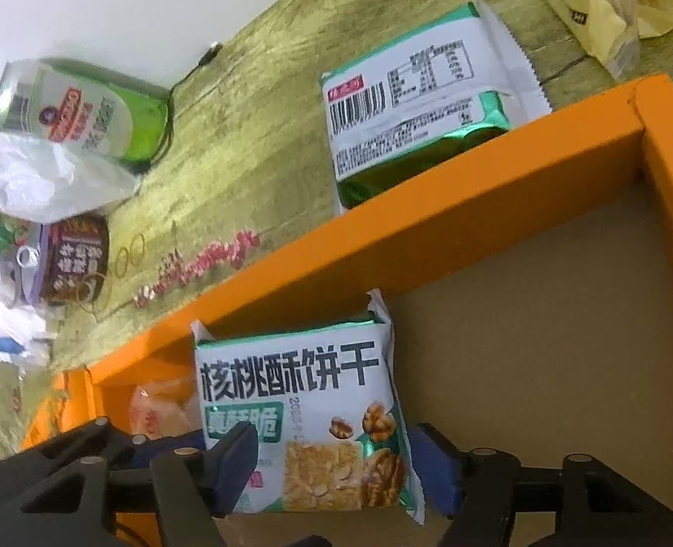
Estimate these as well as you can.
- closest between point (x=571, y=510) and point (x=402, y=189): Point (x=571, y=510)
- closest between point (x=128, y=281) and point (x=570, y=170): Point (x=570, y=170)
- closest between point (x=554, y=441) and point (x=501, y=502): Point (x=501, y=502)
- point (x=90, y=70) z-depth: 30.8 cm
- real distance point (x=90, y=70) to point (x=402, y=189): 32.9 cm
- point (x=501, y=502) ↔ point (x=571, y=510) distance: 1.3 cm
